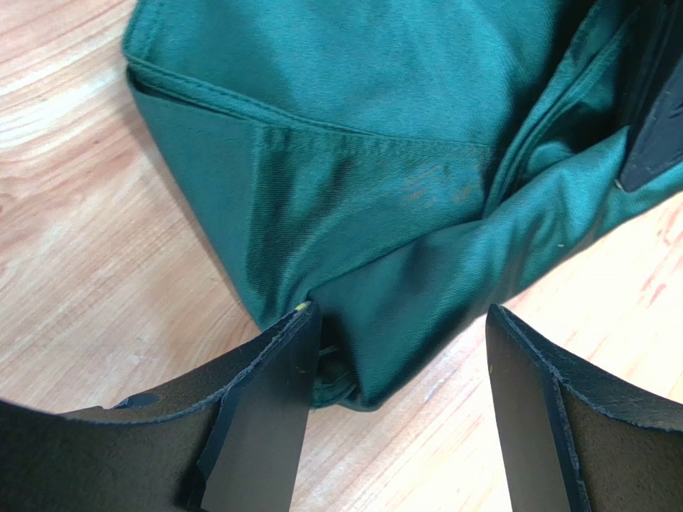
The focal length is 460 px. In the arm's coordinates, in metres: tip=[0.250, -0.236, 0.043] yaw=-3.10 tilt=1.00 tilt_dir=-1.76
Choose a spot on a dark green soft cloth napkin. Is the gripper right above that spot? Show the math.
Dark green soft cloth napkin: at (390, 137)
Spot straight below the gripper: (386, 317)
Offset right in the image ≈ 0.005 m
Offset up in the image ≈ 0.072 m
Image right, in the arm's axes = (cos(yaw), sin(yaw)) = (cos(-3.10), sin(-3.10)) = (-0.999, -0.042)
Image up, in the arm's axes = (-sin(yaw), cos(yaw)) = (0.042, -0.999)
Move = offset right · image right + offset up · image up = 0.005 · (-0.999, -0.042) + 0.072 · (0.042, -0.999) = (-0.002, -0.072) m
Target = tip + move = (0.250, -0.236) + (-0.002, -0.072) = (0.248, -0.308) m
Length of the move = √((-0.002)² + (-0.072)²) = 0.072 m
Lined up (within 0.02 m)? 0.072 ≥ 0.02, so no
